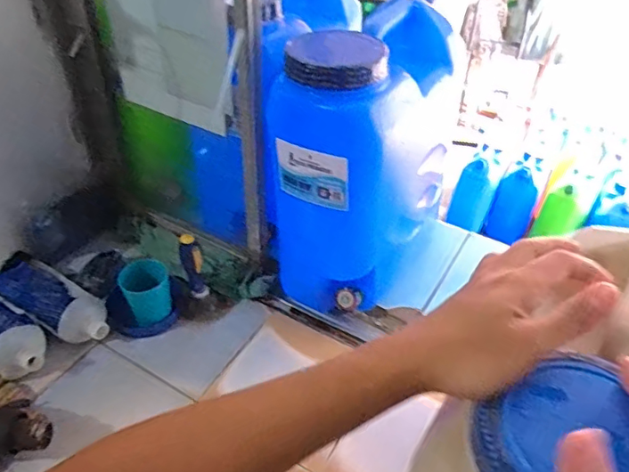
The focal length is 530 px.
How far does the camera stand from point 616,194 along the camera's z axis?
2365 millimetres

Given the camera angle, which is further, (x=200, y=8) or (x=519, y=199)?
(x=519, y=199)

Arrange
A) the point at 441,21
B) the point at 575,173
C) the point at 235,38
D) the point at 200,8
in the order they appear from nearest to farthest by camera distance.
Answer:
the point at 235,38 → the point at 441,21 → the point at 200,8 → the point at 575,173

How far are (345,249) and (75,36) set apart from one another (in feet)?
1.69

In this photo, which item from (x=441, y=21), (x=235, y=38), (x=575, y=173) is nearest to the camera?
(x=235, y=38)

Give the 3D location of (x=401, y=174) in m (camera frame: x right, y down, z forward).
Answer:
(0.117, -0.084, 0.718)

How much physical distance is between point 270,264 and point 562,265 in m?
0.60

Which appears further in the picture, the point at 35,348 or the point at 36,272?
the point at 36,272

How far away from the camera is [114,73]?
83.0cm

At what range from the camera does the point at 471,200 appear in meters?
2.54

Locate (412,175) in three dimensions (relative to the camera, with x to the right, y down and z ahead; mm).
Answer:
(137, -83, 737)

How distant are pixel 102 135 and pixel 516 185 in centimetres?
204.1

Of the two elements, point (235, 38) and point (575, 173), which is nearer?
point (235, 38)

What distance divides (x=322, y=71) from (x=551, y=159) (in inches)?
89.43

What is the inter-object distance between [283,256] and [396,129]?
28.3 centimetres

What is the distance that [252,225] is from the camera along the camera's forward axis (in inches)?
33.35

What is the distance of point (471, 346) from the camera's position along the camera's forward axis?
31.9 cm

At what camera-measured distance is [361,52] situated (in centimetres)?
60.6

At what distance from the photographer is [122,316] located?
0.82 meters

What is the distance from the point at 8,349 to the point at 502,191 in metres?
2.21

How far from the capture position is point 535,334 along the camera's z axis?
31.4cm

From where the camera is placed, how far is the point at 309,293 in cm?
85.9

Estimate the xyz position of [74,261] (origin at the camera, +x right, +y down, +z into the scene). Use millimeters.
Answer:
(-438, 46, 969)
